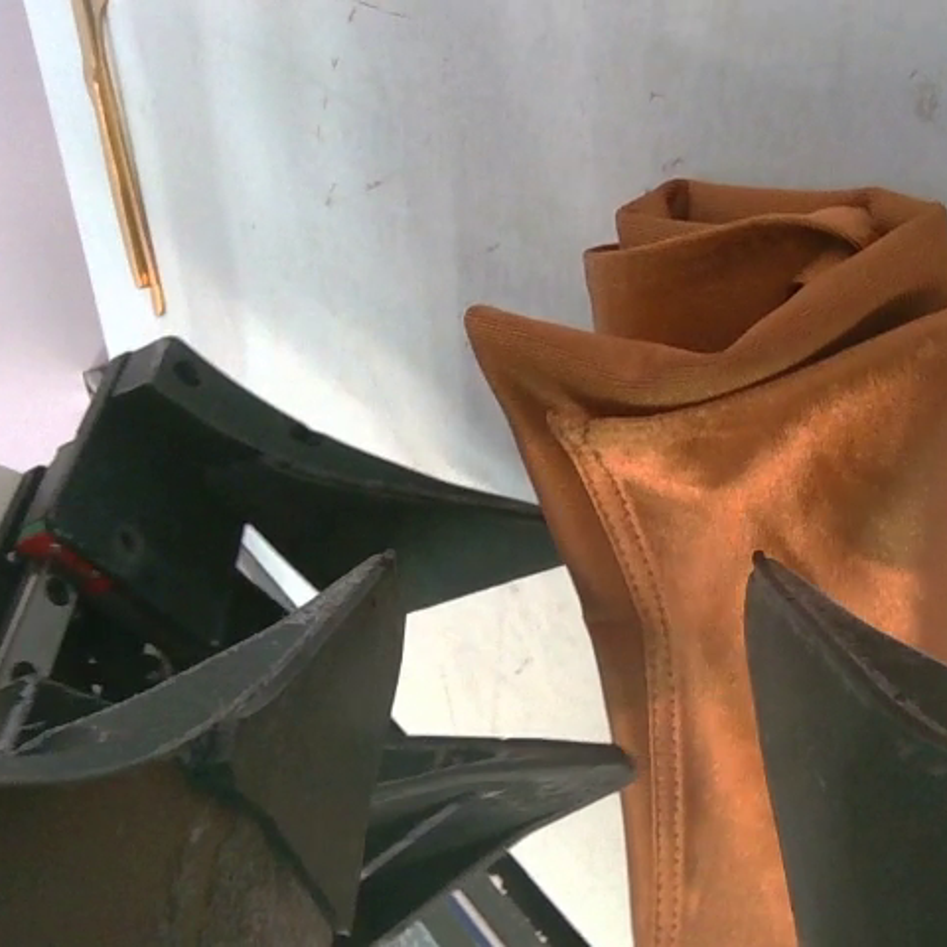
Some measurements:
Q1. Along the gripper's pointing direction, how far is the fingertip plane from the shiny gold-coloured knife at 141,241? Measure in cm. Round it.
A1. 30 centimeters

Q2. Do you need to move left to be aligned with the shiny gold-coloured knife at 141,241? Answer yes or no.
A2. yes

